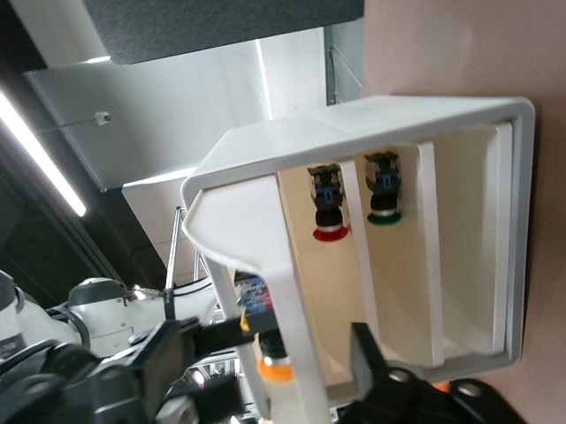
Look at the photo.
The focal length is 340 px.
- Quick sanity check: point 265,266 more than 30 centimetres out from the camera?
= No
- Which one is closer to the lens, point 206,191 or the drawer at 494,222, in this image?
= point 206,191
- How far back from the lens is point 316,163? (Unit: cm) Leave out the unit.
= 36.6
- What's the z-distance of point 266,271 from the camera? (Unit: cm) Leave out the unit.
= 13.9
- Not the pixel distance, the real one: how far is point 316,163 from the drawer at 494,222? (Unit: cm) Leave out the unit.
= 18.3
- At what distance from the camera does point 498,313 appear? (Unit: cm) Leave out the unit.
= 35.2
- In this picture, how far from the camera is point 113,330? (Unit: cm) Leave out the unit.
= 52.2
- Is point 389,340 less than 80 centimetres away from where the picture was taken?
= Yes
